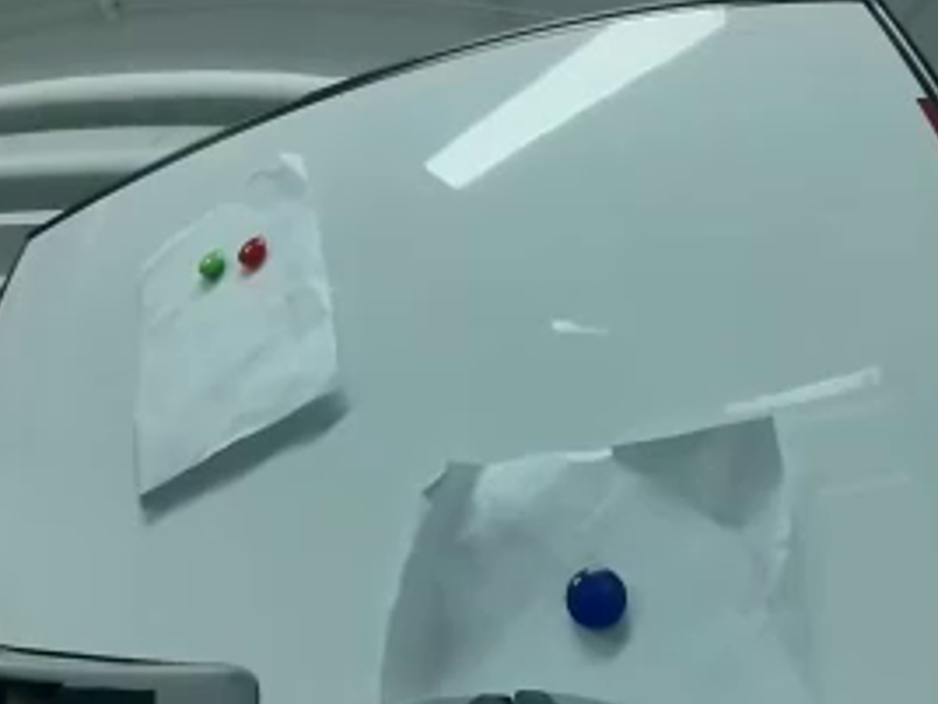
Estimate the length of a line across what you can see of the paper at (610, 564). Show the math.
Real size ≈ 19.6 cm
Opposite edges: (416, 546), (796, 583)
Size in pixels = √((796 − 416)² + (583 − 546)²) = 382 px
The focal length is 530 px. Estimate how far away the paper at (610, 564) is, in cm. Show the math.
Distance = focal length × real size ÷ size in pixels = 530 × 19.6 ÷ 382 = 27.2 cm
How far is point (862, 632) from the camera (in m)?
0.212
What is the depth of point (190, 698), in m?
0.138
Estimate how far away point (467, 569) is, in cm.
27.4
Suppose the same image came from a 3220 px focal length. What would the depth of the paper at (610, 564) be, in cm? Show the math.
Distance = focal length × real size ÷ size in pixels = 3220 × 19.6 ÷ 382 = 165.2 cm
